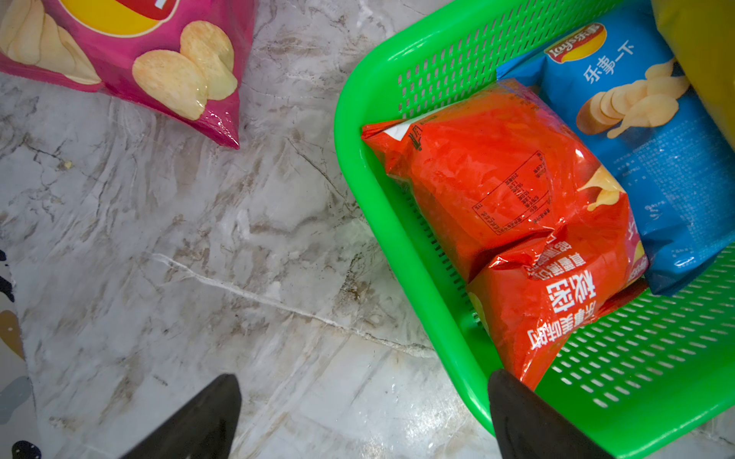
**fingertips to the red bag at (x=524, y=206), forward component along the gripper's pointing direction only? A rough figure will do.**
Roughly 83 millimetres.

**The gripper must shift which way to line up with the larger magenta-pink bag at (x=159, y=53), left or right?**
Left.

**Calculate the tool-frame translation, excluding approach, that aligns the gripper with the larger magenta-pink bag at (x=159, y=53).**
Left by 165 millimetres, up by 120 millimetres.

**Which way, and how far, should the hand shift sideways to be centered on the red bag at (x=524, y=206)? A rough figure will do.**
Right by 97 millimetres.

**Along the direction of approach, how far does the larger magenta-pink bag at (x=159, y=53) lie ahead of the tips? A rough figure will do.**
Roughly 188 millimetres.

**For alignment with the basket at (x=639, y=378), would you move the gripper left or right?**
Right.

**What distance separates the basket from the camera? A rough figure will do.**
Roughly 157 millimetres.

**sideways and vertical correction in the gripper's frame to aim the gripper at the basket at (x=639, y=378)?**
Right by 169 millimetres, down by 54 millimetres.

